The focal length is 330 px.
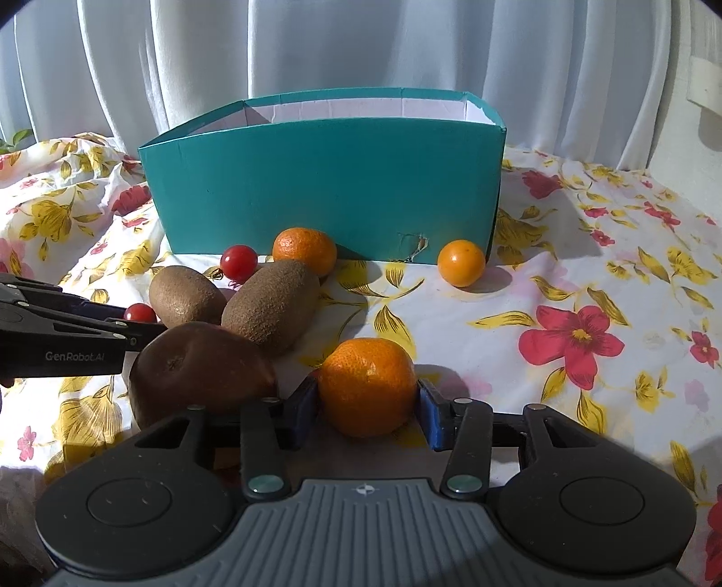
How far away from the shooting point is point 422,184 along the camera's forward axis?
0.205 m

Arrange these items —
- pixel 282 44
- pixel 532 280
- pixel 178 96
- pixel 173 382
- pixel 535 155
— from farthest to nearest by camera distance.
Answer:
1. pixel 535 155
2. pixel 178 96
3. pixel 282 44
4. pixel 532 280
5. pixel 173 382

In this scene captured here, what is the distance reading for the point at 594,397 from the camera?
0.502ft

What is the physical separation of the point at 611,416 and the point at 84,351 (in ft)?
0.878

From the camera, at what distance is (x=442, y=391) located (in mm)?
166

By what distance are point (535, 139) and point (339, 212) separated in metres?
0.438

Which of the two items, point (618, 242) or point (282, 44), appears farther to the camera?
point (282, 44)

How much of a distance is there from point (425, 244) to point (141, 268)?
0.826ft

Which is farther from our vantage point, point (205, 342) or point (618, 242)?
point (618, 242)

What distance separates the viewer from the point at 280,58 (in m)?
0.367

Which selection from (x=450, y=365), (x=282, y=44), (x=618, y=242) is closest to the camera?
(x=450, y=365)

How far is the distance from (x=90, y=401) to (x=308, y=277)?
0.171m

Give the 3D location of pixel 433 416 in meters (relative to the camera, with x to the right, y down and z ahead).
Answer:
(0.021, 0.035, 0.100)

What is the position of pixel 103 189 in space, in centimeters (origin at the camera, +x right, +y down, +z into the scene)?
(-39.0, -17.1, 36.8)

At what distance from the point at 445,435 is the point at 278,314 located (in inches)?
4.24

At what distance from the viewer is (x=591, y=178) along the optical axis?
404 millimetres

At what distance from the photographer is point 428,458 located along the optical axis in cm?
14.0

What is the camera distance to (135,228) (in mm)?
337

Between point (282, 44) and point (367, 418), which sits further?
point (282, 44)

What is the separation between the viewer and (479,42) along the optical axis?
1.169 feet

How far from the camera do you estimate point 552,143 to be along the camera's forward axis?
0.461 metres

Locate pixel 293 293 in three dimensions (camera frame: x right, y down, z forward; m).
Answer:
(-0.038, -0.006, 0.179)

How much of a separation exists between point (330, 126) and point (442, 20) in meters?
0.346
